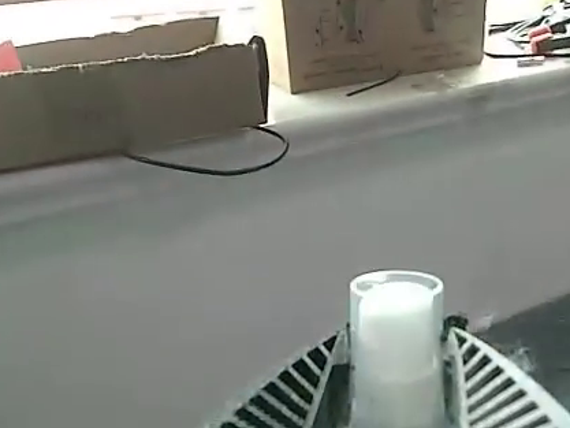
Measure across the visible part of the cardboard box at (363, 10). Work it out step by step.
Physical span: about 18.9 cm
Endpoints: (260, 10), (484, 10)
Apparent span = 484 - 260 = 224 px
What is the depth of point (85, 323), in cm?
42.0
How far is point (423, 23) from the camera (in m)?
0.502
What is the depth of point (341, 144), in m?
0.455
